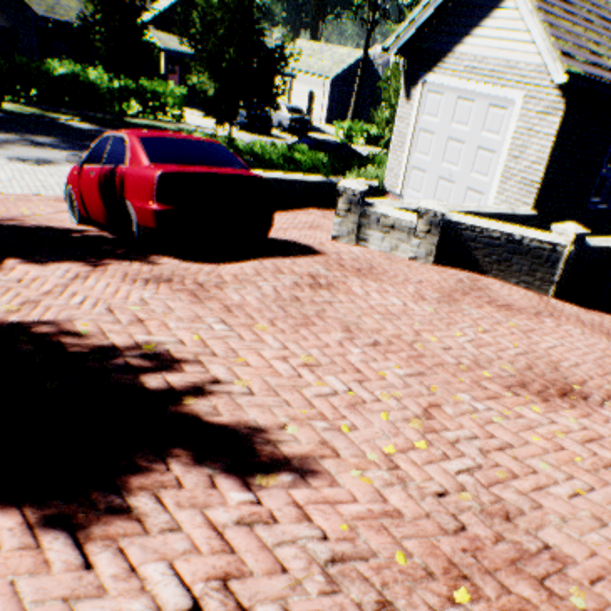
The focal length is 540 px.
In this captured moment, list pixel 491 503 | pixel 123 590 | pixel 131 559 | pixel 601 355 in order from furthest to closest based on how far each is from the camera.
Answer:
pixel 601 355
pixel 491 503
pixel 131 559
pixel 123 590

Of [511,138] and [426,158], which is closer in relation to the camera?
[511,138]

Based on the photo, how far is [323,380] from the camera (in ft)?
16.0

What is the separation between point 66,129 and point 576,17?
1984cm

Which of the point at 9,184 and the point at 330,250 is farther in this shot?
the point at 9,184

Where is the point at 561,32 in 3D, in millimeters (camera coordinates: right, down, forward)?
(5054, -5240, 10739)

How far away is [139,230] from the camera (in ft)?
26.1

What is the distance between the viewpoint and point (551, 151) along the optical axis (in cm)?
1114

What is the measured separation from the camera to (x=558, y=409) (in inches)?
195

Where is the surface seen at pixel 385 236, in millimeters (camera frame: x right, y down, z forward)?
(1371, -1076, 8959)

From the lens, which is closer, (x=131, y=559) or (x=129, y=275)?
(x=131, y=559)

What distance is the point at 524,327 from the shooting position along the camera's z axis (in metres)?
6.89

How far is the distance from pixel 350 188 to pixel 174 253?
9.50ft

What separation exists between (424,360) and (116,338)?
2965 mm

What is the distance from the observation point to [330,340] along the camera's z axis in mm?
5673

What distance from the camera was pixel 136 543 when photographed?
9.75 ft

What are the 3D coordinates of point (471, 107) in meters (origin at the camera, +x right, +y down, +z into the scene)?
(3.99, -4.56, 13.03)

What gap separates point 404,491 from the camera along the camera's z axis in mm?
3561

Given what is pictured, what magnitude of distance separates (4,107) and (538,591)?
28507mm

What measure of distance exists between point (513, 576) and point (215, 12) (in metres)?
18.8

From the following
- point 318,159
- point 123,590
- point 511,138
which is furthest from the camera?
point 318,159

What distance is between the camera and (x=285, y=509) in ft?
10.8

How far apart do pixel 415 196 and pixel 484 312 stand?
836 centimetres
